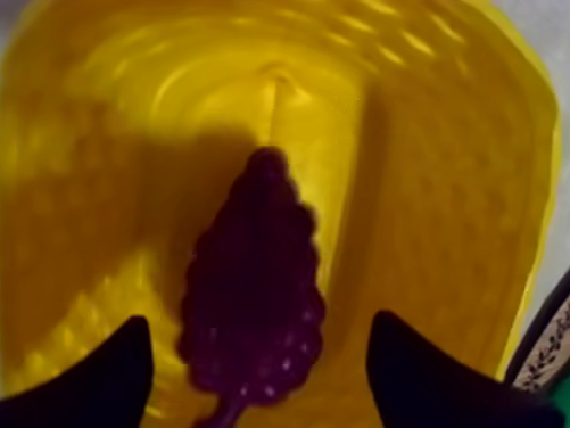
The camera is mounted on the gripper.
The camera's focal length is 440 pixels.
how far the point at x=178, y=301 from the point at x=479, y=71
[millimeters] 192 millimeters
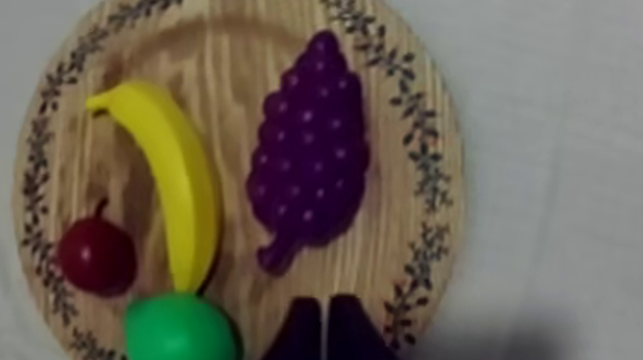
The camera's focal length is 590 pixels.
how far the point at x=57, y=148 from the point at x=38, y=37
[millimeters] 102 millimeters
